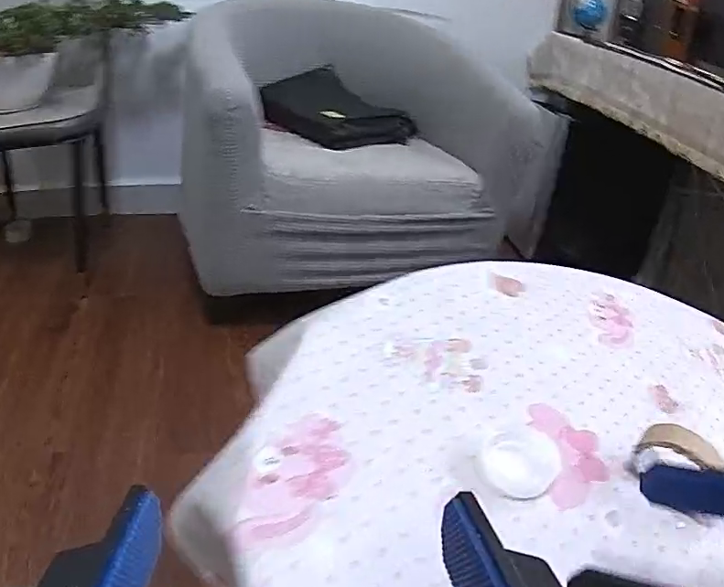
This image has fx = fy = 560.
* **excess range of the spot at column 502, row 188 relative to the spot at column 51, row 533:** 50.2 cm
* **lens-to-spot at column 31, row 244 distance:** 140.2 cm
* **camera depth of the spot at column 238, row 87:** 88.6 cm
